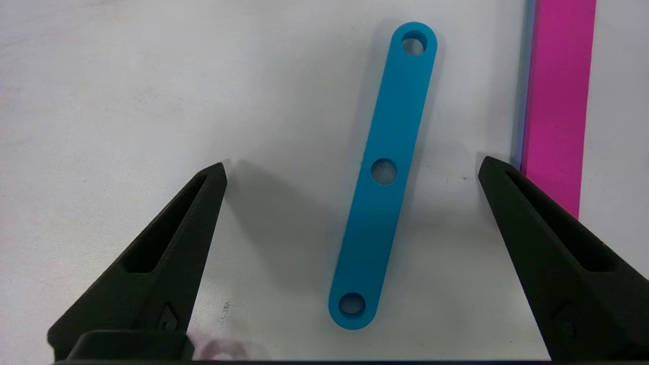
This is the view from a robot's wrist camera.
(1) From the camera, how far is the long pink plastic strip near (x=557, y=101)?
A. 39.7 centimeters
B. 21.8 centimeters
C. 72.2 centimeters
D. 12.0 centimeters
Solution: D
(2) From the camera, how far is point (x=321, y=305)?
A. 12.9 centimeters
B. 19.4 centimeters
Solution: A
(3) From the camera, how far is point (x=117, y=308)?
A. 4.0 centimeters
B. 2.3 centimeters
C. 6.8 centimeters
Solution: C
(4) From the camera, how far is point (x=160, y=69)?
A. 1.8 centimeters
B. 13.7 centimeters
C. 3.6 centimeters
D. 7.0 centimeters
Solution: B
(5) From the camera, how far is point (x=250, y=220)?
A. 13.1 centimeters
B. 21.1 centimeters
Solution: A
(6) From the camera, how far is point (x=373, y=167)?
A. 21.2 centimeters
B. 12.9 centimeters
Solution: B
